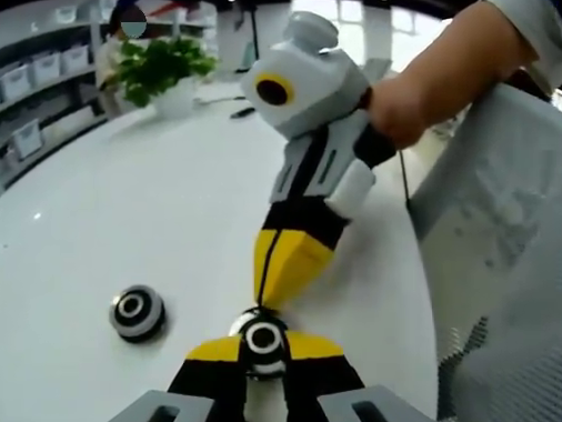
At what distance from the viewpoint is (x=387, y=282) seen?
169 mm

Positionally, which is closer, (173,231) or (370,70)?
(173,231)

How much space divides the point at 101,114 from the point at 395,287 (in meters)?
2.787

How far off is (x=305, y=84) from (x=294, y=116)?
27 millimetres

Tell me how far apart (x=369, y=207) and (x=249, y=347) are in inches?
7.71

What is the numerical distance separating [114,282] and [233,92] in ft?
3.414

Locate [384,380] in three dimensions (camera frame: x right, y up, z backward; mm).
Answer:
(67, -101, -107)

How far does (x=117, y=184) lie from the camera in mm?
315

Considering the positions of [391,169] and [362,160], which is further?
[391,169]

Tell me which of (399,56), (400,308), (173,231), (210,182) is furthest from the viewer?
(399,56)

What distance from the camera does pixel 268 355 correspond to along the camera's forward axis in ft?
0.360

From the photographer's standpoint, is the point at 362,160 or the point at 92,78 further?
the point at 92,78

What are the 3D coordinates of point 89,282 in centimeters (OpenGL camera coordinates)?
(-17.9, -6.5, -16.1)

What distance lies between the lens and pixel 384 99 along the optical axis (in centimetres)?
15.7

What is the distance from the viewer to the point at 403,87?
16.1 centimetres

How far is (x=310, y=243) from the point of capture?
0.405 feet

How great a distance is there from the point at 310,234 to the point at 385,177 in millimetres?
236

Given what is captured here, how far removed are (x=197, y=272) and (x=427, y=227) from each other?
24.6 cm

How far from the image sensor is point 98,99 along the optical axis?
6.196 ft

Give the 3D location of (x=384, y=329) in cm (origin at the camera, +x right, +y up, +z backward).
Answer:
(7.3, -7.9, -13.7)

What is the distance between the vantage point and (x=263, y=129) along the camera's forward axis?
481 millimetres

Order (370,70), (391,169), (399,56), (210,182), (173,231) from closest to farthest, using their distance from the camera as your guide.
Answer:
(173,231) < (210,182) < (391,169) < (370,70) < (399,56)

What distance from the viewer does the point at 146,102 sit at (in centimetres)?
61.1
